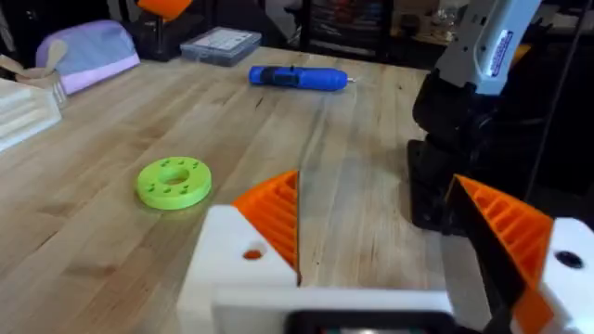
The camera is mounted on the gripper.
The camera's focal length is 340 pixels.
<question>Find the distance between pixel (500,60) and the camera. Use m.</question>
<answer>about 0.34m</answer>
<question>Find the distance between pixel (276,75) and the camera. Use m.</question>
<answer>about 0.70m</answer>
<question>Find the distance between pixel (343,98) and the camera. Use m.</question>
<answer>about 0.70m</answer>
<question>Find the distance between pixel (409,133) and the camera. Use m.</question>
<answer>about 0.59m</answer>
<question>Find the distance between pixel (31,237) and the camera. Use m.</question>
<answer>about 0.35m</answer>
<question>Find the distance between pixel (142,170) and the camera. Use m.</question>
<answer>about 0.46m</answer>
